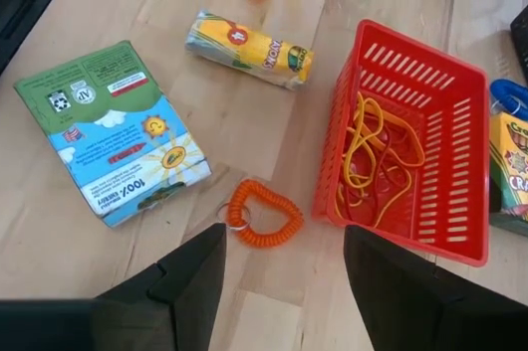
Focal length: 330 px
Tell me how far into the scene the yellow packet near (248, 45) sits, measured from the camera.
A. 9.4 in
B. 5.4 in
A

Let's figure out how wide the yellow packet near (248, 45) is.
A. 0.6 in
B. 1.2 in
B

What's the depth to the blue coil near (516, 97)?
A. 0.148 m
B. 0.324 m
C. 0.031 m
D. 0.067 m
B

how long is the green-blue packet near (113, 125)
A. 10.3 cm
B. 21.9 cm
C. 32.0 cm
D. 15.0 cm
A

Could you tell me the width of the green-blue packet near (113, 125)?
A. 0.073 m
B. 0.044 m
A

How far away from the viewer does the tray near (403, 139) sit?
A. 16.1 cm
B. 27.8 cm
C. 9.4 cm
B

